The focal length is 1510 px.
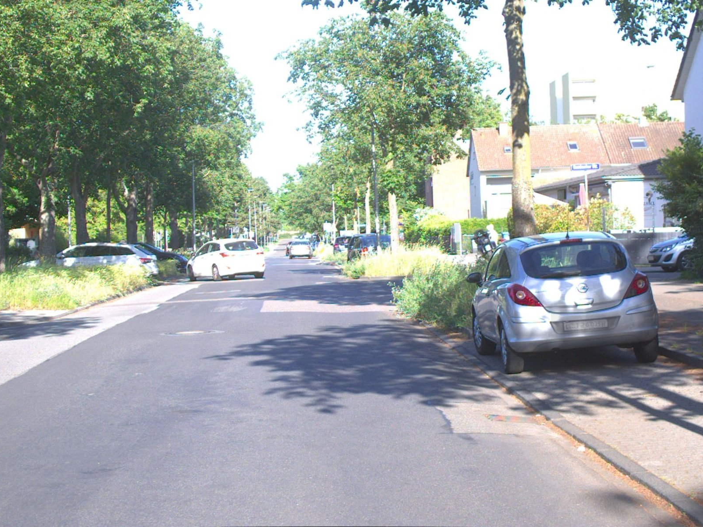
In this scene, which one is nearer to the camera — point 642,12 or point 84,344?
point 84,344

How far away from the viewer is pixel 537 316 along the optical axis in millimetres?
16052

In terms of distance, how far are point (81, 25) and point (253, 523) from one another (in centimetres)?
3209

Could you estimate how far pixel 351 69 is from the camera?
5083 cm

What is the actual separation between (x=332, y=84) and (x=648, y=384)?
36.0 metres

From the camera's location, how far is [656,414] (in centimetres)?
1273

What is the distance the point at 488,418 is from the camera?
13.0 meters

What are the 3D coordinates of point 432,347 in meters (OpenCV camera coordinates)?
(1.10, 1.12, 20.38)

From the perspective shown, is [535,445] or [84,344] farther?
[84,344]

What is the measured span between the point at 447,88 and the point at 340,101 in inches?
172

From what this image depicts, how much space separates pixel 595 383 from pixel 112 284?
83.0ft

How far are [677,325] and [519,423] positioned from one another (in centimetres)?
779

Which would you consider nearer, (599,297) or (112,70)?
(599,297)

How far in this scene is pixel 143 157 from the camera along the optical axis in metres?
59.8

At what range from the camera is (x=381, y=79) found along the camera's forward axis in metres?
51.0

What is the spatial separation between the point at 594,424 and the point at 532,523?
448 centimetres

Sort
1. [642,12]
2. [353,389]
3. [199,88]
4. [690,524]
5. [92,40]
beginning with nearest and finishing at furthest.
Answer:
[690,524] → [353,389] → [642,12] → [92,40] → [199,88]

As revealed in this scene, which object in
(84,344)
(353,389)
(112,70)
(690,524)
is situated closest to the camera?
(690,524)

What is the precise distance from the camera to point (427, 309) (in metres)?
26.5

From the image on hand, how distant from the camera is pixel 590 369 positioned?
653 inches

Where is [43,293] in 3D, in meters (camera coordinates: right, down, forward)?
(-6.97, 0.67, 33.99)

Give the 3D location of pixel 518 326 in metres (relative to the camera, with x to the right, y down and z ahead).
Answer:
(1.79, 0.68, 16.17)

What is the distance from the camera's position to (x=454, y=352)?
19.7 m
